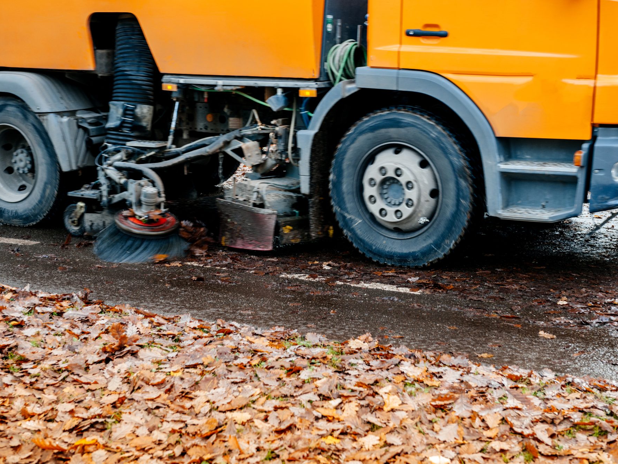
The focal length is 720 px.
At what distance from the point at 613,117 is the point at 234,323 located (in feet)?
8.90

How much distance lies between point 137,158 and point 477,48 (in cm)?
327

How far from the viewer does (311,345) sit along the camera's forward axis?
391 centimetres

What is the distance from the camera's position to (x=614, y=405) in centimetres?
312

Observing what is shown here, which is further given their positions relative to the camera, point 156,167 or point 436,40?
point 156,167

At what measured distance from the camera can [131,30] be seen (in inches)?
252

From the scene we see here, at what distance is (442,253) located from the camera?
17.5 feet

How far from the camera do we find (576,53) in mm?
4615

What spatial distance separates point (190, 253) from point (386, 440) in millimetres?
3660

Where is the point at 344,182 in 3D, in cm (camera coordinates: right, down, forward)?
(28, -39, 568)

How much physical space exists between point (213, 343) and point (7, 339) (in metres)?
1.12

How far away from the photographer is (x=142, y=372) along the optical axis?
3.45 metres

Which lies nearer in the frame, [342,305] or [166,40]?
[342,305]

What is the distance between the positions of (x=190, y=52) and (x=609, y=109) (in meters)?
3.35

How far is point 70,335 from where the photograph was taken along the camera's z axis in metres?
4.04

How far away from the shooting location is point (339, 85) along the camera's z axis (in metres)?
5.49

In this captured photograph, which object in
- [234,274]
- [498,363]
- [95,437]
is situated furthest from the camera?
[234,274]

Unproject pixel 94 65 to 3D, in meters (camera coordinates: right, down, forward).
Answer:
(-1.97, -1.53, 6.64)

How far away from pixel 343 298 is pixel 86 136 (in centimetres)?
335

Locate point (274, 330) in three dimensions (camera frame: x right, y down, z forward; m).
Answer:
(-0.20, 0.58, 4.22)

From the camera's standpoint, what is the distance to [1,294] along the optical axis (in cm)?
487

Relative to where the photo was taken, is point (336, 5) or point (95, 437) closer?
point (95, 437)

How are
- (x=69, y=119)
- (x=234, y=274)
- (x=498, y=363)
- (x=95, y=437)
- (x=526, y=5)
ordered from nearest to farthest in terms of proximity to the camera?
(x=95, y=437) → (x=498, y=363) → (x=526, y=5) → (x=234, y=274) → (x=69, y=119)
